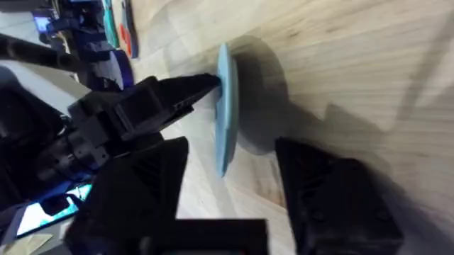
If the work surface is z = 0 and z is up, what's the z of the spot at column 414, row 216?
0.0 cm

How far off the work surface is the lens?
12.9 cm

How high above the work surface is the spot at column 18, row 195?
20.5 cm

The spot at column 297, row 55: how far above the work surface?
0.0 cm

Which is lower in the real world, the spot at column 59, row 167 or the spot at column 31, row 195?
The spot at column 59, row 167

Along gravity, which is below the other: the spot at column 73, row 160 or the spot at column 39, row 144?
The spot at column 73, row 160

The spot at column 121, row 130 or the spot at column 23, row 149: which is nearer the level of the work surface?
The spot at column 121, row 130

